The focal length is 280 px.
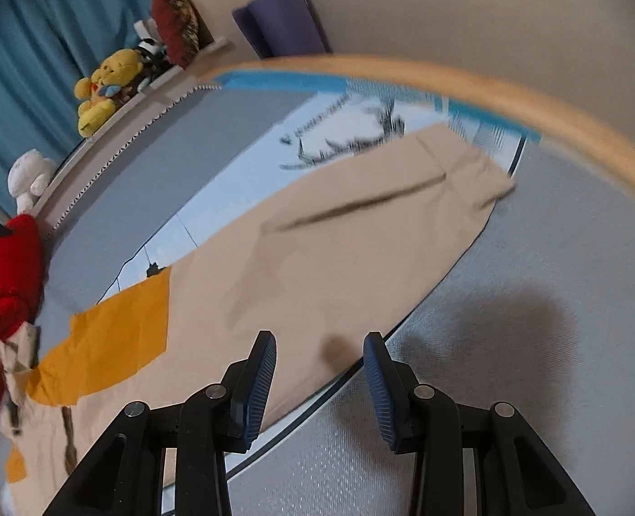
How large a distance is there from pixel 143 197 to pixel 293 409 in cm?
46.8

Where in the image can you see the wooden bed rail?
[589,139]

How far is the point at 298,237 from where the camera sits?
23.7 centimetres

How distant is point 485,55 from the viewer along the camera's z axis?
0.426 meters

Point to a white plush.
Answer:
(29, 180)

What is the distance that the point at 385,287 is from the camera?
0.185 m

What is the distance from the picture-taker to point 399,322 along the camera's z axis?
0.170 metres

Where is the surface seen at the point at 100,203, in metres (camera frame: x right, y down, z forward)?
(-0.590, -0.153, 0.584)

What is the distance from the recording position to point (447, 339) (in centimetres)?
15.4

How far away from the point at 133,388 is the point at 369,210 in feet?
0.920

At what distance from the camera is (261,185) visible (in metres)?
0.306

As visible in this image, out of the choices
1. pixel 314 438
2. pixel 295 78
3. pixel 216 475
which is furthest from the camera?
pixel 295 78

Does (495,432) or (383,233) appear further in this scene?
(383,233)

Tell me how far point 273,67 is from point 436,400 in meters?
0.585

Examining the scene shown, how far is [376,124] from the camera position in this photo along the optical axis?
0.951ft

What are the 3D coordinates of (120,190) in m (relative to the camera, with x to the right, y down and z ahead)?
(-0.479, -0.168, 0.547)

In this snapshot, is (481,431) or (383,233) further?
(383,233)

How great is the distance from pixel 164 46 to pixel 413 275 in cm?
123.5

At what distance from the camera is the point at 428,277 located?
0.585ft
